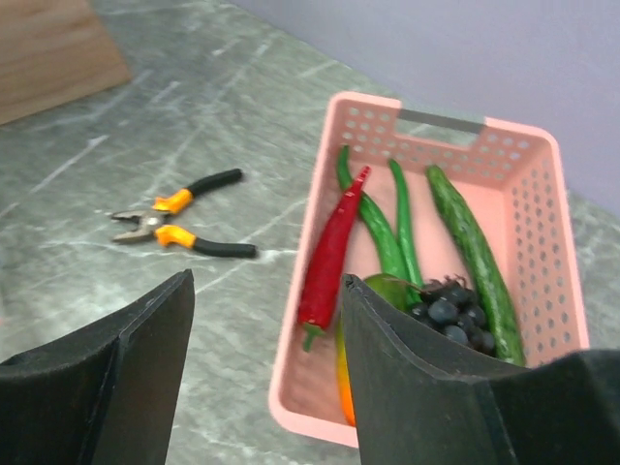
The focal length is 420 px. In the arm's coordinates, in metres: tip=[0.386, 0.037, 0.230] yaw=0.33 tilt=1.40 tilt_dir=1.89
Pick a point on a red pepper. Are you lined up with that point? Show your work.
Red pepper: pixel (324, 273)
Spot straight below the gripper: (259, 390)
Gap right in the picture: about 0.052 m
Gap up in the picture: about 0.090 m
Picture right, in the arm's axes = (cos(yaw), sin(yaw)) = (cos(0.33), sin(0.33)) = (0.946, 0.324)
Picture up, in the arm's axes = (-sin(yaw), cos(yaw)) = (-0.324, 0.946)
Move = gap right * picture right + gap up * picture up = 0.052 * (0.946, 0.324) + 0.090 * (-0.324, 0.946) = (0.020, 0.102) m
New position = tip + move = (0.386, 0.037) + (0.020, 0.102) = (0.406, 0.139) m
Distance to move = sqrt(0.020^2 + 0.102^2) = 0.104 m
Lined up (within 0.02 m)? 0.104 >= 0.02, so no
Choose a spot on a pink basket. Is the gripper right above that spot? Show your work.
Pink basket: pixel (504, 170)
Spot straight below the gripper: (259, 390)
Gap right in the picture: about 0.240 m
Gap up in the picture: about 0.206 m
Picture right, in the arm's axes = (cos(yaw), sin(yaw)) = (cos(0.33), sin(0.33)) = (0.946, 0.324)
Picture up, in the arm's axes = (-sin(yaw), cos(yaw)) = (-0.324, 0.946)
Move = gap right * picture right + gap up * picture up = 0.240 * (0.946, 0.324) + 0.206 * (-0.324, 0.946) = (0.160, 0.273) m
New position = tip + move = (0.386, 0.037) + (0.160, 0.273) = (0.546, 0.310) m
Distance to move = sqrt(0.160^2 + 0.273^2) = 0.316 m
Lined up (within 0.02 m)? 0.316 >= 0.02, so no
